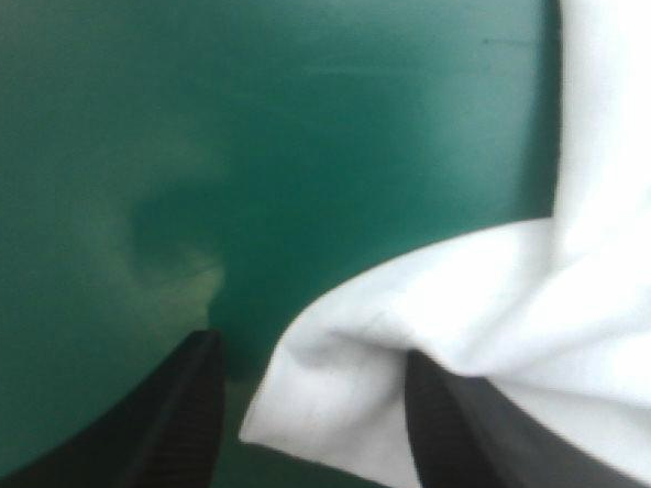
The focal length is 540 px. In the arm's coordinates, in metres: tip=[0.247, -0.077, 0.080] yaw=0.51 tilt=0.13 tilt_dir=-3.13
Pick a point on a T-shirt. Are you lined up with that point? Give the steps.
T-shirt: at (352, 390)
Going straight down, the gripper lands at: (322, 364)
Gap right in the picture ≈ 0.007 m
Gap up in the picture ≈ -0.008 m
Picture right, in the arm's axes = (cos(yaw), sin(yaw)) = (cos(0.51), sin(0.51)) = (0.873, 0.488)
Picture up, in the arm's axes = (-sin(yaw), cos(yaw)) = (-0.488, 0.873)
Move = gap right · picture right + gap up · picture up = 0.007 · (0.873, 0.488) + (-0.008) · (-0.488, 0.873) = (0.010, -0.004) m
New position = tip + move = (0.247, -0.077) + (0.010, -0.004) = (0.257, -0.081) m
Distance to move = √(0.010² + (-0.004)²) = 0.011 m
Lined up (within 0.02 m)? 0.011 < 0.02, so yes
